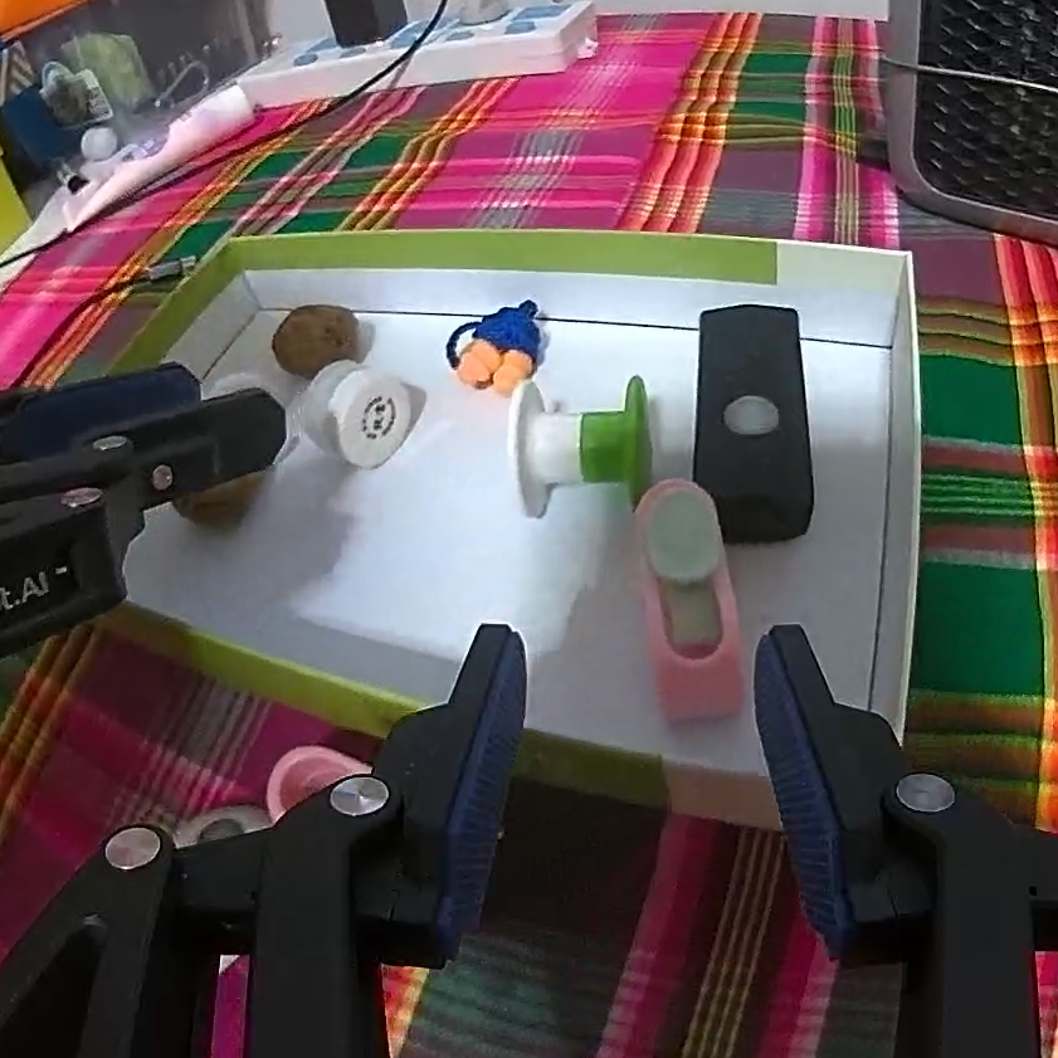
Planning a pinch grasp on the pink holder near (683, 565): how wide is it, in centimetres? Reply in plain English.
To grasp the pink holder near (683, 565), the gripper must open about 1.7cm.

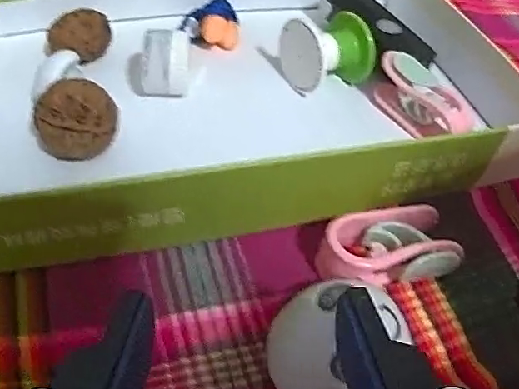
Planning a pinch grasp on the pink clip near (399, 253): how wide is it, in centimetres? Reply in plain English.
To grasp the pink clip near (399, 253), the gripper must open about 2.4cm.

